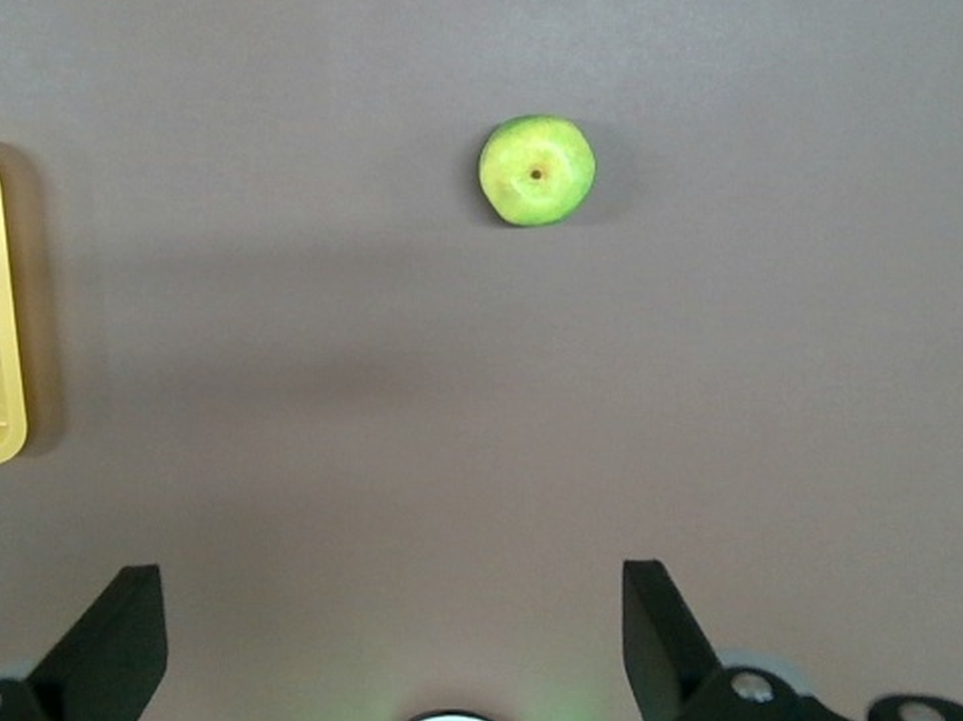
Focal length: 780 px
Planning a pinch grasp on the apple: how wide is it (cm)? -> 7.9
